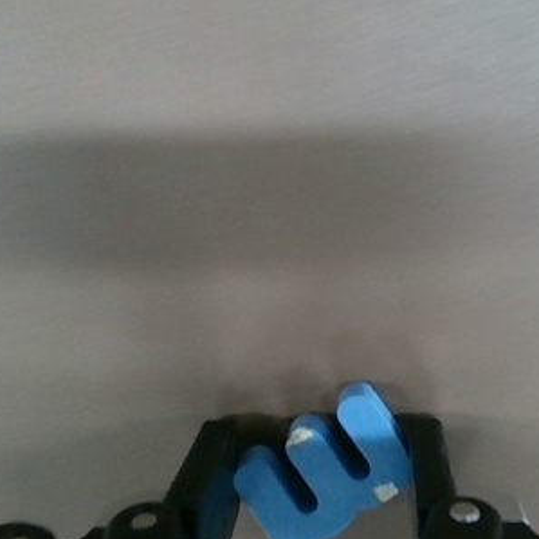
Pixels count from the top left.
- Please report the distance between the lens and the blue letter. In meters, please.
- 0.144 m
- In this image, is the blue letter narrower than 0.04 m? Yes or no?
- yes
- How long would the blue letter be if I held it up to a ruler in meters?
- 0.036 m
